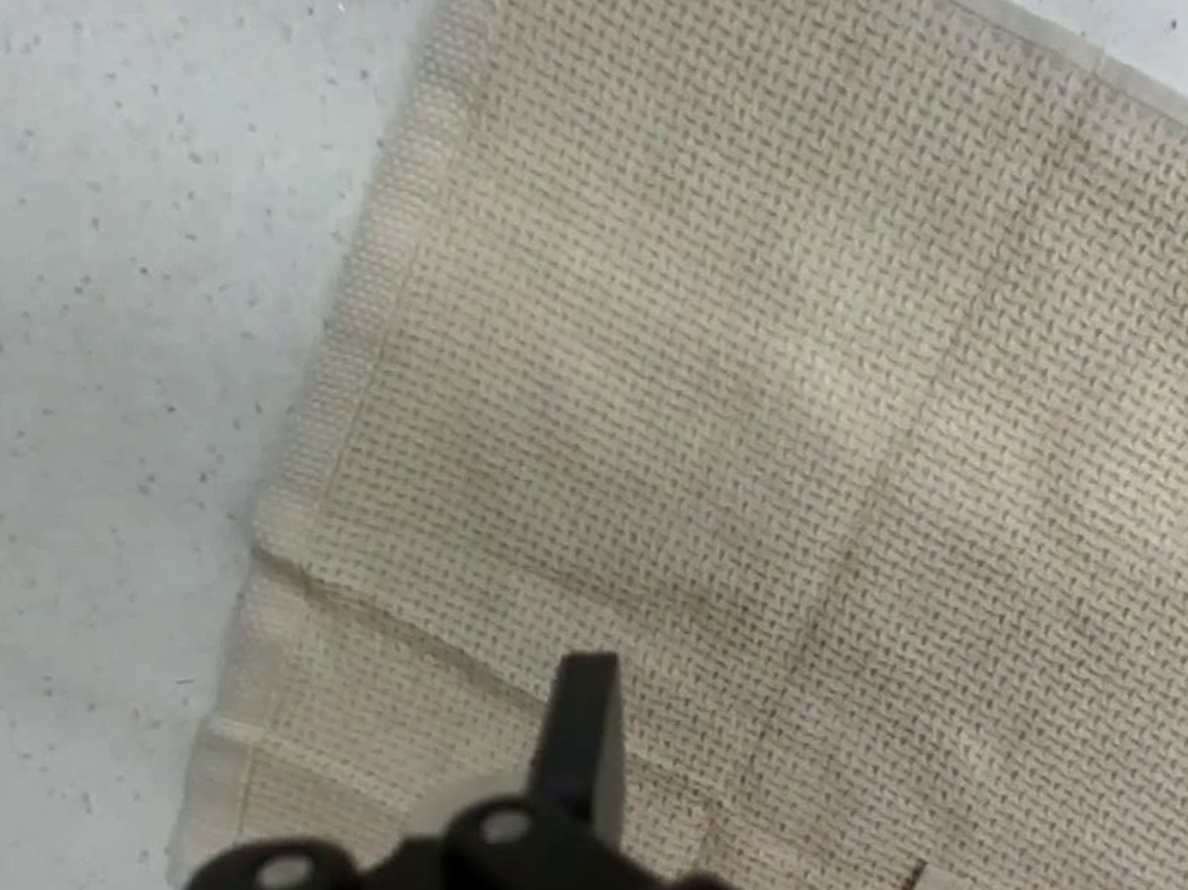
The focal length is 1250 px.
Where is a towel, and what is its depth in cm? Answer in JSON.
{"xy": [885, 418], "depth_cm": 33.8}
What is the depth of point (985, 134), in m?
0.32
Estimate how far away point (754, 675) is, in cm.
36.1
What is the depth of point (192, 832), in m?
0.40
